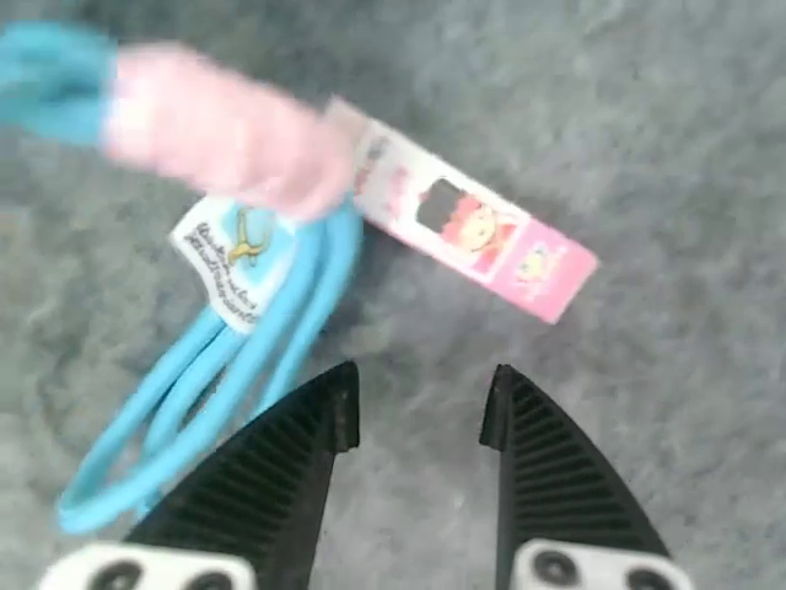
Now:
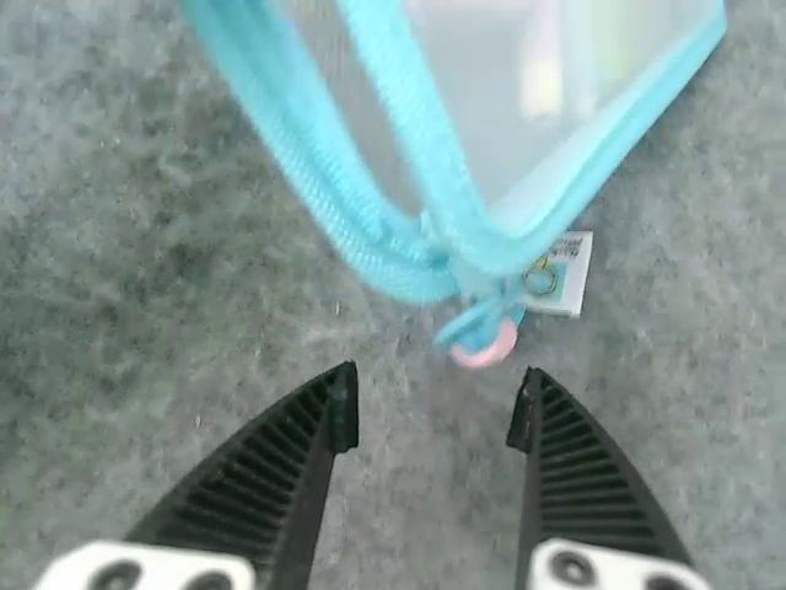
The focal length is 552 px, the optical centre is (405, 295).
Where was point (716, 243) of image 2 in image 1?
[608, 367]
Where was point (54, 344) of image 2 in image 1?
out of view
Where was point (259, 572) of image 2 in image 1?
on the gripper
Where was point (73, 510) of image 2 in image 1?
out of view
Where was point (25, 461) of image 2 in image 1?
out of view
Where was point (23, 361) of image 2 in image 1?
out of view
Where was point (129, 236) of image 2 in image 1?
out of view
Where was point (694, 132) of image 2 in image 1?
[610, 178]
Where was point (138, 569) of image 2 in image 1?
on the gripper
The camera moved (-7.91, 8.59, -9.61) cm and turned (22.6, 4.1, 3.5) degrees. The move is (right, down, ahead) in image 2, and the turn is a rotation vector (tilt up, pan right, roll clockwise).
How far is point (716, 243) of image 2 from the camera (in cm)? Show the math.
Same point in image 1: (608, 367)
Lens distortion: small
Without the rotation = (608, 367) rotated by (-22.6, -4.1, -3.5) degrees = (600, 595)
Parallax in y = 595 - 243 = 352 px
Pixels from centre = 595 - 295 = 300 px
Depth = (focal length * move down - pixels from centre * move ahead) / parallax = (552 * 8.59 - 300 * (-9.61)) / 352 = (4741.68 - (-2883)) / 352 = 7624.68 / 352 = 21.7 cm
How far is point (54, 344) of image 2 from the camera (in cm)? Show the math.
Same point in image 1: out of view, so can't triangulate
Estimated depth: about 17.6 cm
